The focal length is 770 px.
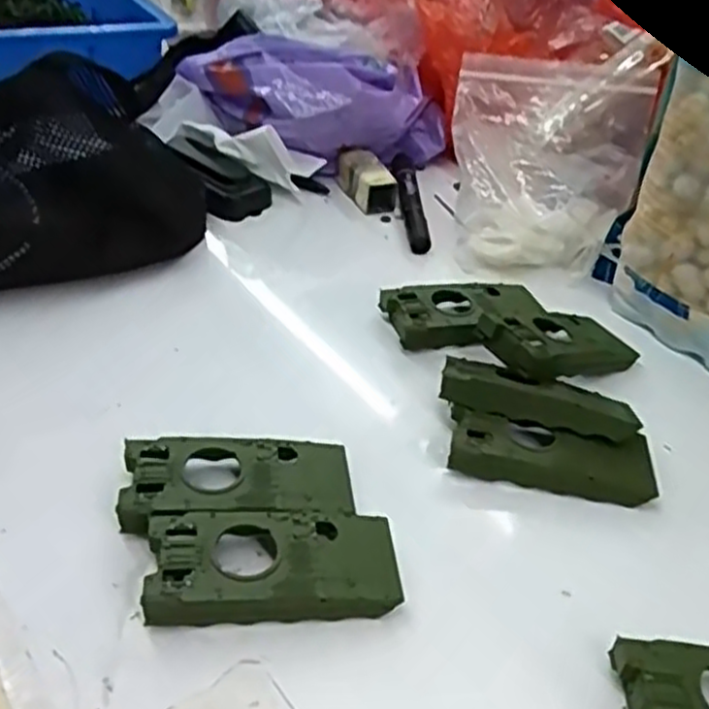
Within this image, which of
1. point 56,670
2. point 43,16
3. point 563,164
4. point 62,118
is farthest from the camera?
point 43,16

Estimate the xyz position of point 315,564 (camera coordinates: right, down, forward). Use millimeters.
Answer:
(-16, 89, 326)

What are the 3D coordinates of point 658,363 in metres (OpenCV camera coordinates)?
(0.191, 0.005, 0.486)

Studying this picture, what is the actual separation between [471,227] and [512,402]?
214 millimetres

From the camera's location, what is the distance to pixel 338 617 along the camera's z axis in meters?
0.32

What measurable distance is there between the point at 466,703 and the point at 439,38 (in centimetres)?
52.1

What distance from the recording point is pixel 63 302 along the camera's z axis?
484 mm

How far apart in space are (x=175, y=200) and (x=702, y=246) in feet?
1.13

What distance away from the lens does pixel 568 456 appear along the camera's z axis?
0.39m

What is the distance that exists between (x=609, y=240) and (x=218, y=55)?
0.34 metres

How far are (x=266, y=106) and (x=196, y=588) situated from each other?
415mm

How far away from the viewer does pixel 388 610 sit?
32.5 cm

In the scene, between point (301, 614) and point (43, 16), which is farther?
point (43, 16)

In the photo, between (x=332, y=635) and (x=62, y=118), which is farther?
(x=62, y=118)

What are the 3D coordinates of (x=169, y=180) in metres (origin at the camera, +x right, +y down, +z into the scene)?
(-0.129, -0.121, 0.540)

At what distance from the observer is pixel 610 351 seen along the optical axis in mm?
456

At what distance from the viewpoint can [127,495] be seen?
34.1 cm

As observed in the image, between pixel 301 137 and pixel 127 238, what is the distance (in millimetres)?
170

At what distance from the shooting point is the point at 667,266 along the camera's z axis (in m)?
0.48

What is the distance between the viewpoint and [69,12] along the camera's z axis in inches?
28.38

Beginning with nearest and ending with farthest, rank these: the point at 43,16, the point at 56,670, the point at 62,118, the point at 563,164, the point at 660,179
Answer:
the point at 56,670 < the point at 660,179 < the point at 62,118 < the point at 563,164 < the point at 43,16

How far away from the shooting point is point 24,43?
66.6cm
